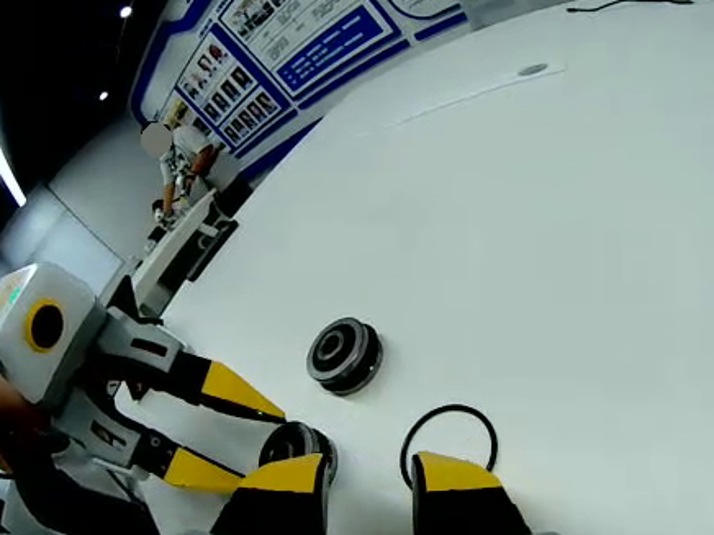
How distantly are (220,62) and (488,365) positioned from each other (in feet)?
11.14

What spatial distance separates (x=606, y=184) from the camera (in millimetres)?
163

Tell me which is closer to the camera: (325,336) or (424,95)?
(325,336)

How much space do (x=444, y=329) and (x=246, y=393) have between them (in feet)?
0.35

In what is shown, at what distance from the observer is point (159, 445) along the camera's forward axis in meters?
0.14

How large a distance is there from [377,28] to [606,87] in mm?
2214

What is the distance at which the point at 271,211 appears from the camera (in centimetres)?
57.2

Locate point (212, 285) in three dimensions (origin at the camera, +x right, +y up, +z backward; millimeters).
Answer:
(-227, -25, -511)

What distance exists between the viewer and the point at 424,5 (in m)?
1.66

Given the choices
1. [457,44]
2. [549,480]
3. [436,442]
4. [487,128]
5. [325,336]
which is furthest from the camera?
[457,44]

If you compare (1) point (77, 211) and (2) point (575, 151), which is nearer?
(2) point (575, 151)

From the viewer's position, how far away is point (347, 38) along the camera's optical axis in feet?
6.75

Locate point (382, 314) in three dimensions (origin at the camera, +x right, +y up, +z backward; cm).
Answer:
(1.6, -2.9, -21.2)

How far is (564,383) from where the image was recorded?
113 millimetres

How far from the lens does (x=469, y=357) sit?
151 millimetres

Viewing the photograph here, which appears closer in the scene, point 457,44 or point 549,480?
point 549,480

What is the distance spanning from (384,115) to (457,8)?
173.8cm

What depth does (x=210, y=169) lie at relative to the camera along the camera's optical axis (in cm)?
216.6

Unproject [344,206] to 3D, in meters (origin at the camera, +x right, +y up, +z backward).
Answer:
(-0.013, 0.066, -0.373)

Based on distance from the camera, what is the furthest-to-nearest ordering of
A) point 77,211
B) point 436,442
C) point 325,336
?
point 77,211, point 325,336, point 436,442

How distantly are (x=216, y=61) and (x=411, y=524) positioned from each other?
3.46 metres

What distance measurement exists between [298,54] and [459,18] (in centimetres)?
125.1

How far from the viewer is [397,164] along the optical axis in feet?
1.21
